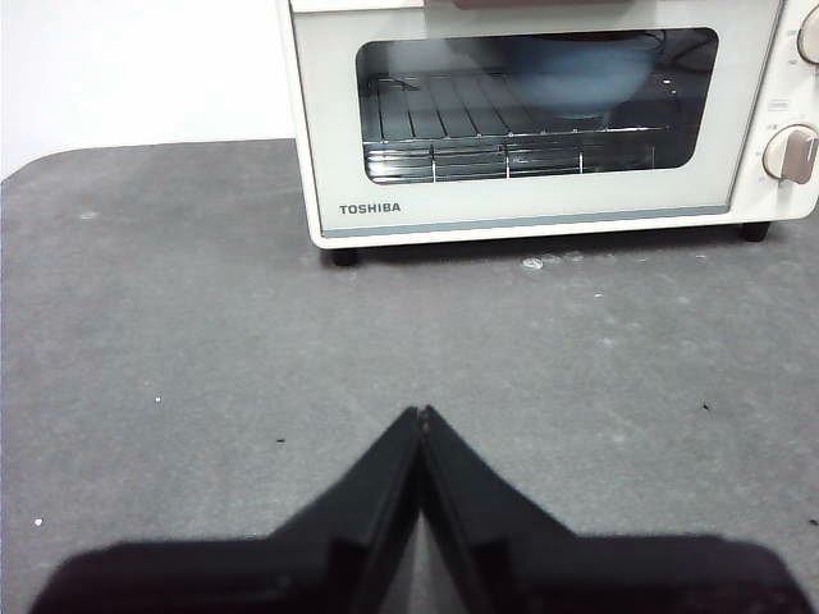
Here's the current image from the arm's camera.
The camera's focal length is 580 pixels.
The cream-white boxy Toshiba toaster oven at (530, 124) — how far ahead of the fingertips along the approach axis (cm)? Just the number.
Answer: 28.9
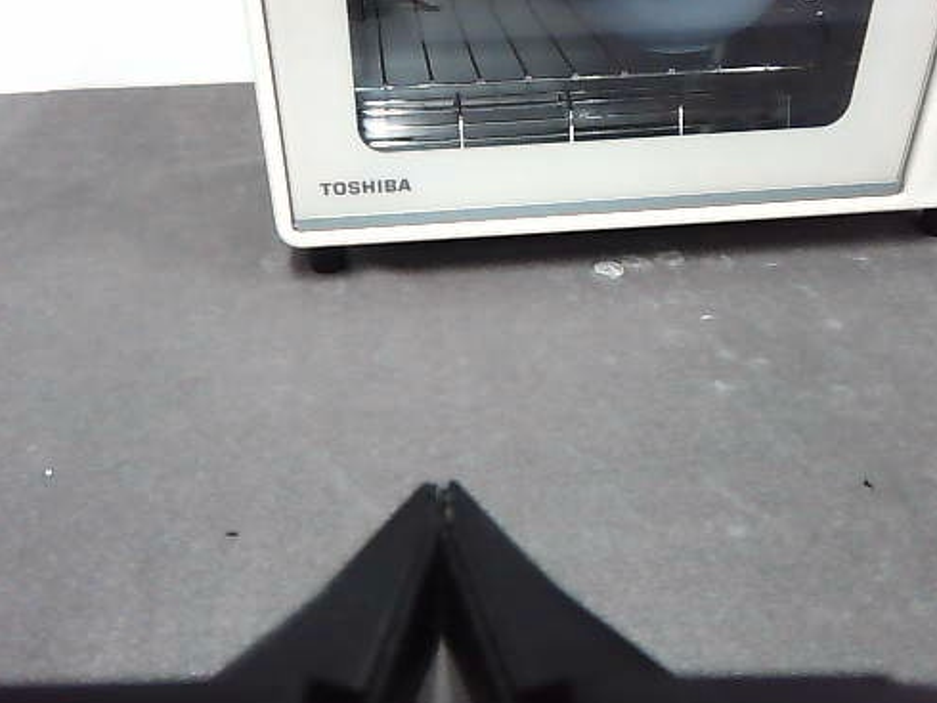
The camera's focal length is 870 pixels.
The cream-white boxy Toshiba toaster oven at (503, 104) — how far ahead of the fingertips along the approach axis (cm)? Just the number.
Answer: 28.9
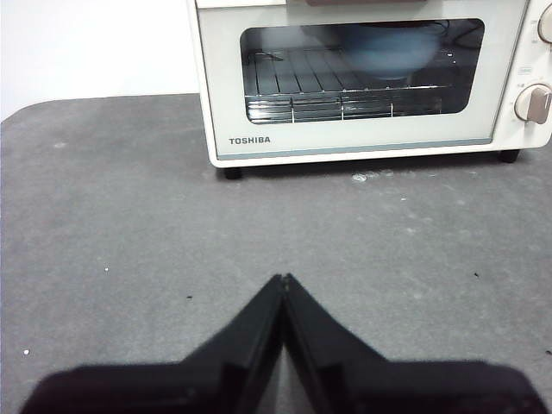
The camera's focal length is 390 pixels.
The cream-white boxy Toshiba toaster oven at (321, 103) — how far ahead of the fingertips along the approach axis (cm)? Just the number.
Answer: 28.9
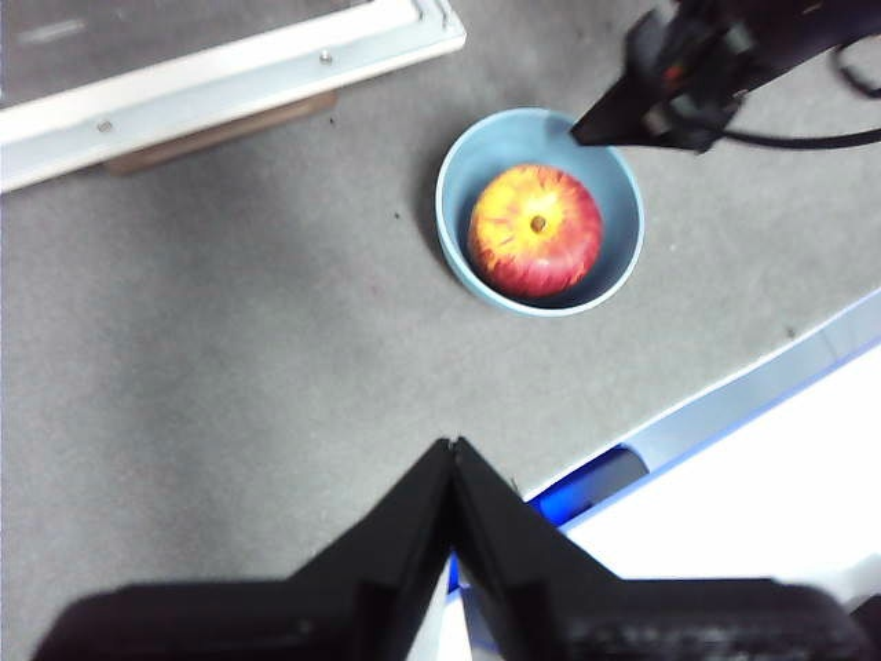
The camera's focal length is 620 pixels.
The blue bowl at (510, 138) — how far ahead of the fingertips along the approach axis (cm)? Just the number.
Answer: 27.8
